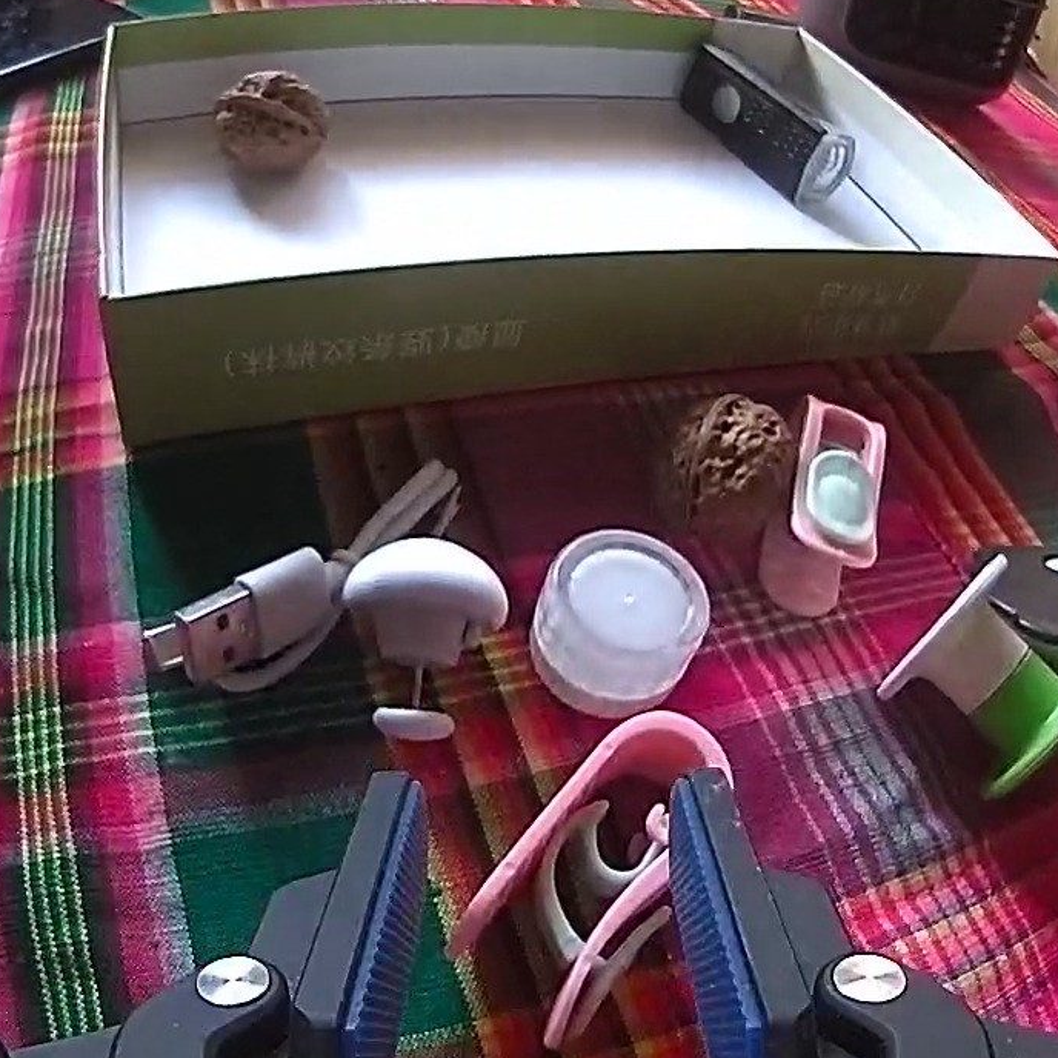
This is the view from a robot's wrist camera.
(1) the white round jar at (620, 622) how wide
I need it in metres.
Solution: About 0.027 m.
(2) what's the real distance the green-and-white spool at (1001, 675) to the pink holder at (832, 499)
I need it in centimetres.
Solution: About 4.5 cm.
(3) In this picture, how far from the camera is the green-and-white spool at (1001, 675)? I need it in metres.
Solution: About 0.149 m.
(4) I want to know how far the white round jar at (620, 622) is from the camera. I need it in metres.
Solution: About 0.150 m.
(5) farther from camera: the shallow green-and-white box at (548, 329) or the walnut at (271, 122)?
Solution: The walnut.
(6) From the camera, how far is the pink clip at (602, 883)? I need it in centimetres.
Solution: About 12.7 cm.
